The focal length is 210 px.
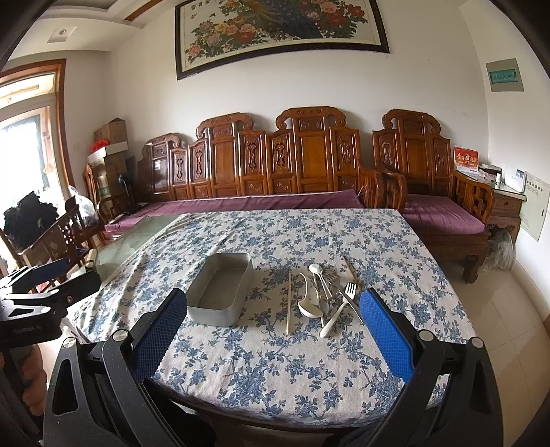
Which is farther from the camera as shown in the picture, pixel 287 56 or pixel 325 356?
pixel 287 56

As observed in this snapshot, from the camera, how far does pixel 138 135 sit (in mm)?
1748

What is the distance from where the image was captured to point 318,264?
57.1 centimetres

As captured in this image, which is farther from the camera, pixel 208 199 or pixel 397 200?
pixel 208 199

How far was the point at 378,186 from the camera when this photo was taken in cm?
89.4

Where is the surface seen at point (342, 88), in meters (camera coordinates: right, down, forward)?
(0.511, -1.071, 1.262)

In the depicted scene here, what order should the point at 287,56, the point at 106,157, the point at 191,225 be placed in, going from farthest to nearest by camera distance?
the point at 106,157
the point at 287,56
the point at 191,225

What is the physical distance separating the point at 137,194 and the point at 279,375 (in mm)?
2217

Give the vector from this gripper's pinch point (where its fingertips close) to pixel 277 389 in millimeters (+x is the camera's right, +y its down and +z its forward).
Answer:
(5, 217, 144)

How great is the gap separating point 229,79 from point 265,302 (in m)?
1.725

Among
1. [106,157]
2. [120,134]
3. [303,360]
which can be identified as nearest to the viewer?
[303,360]

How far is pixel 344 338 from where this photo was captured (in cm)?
35.0

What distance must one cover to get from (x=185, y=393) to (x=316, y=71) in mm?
1849

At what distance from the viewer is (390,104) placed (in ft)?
3.987

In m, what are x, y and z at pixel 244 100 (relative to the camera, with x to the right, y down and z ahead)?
(-0.232, -1.057, 1.454)

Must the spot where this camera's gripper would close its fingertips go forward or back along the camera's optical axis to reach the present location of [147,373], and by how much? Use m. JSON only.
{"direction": "back", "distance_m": 0.065}

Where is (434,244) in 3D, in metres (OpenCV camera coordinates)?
(0.837, 0.067, 0.870)

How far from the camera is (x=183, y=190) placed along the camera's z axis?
5.794 ft

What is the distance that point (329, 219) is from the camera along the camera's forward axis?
0.816m

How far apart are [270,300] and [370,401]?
1.025ft

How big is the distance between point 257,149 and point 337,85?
0.811 meters

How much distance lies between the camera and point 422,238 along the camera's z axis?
88.1 centimetres

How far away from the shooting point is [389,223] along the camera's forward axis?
735mm

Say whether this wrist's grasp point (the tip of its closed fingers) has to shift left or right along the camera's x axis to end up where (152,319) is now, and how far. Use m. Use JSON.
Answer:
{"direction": "left", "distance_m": 0.057}

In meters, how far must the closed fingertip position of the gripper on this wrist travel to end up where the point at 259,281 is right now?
0.418

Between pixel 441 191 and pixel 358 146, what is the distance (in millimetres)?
763

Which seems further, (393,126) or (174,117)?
(174,117)
